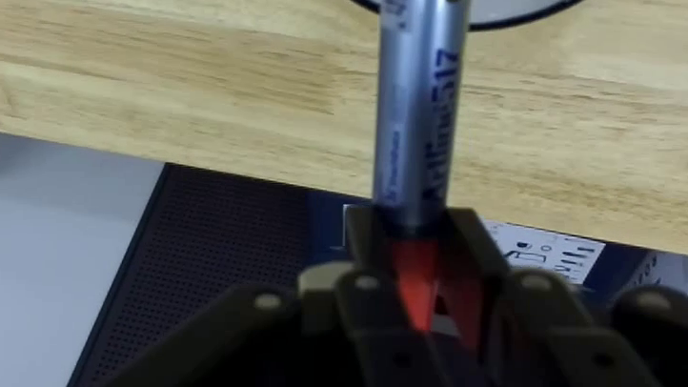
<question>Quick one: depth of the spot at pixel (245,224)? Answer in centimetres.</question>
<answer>103 centimetres</answer>
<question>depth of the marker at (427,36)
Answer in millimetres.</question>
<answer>138 millimetres</answer>
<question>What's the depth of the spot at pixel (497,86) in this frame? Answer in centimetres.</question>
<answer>33 centimetres</answer>
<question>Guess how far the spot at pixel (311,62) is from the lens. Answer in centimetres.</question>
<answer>34 centimetres</answer>
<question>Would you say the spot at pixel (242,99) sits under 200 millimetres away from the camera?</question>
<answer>nope</answer>
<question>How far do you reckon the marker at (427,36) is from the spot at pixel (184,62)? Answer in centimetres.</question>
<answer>25 centimetres</answer>
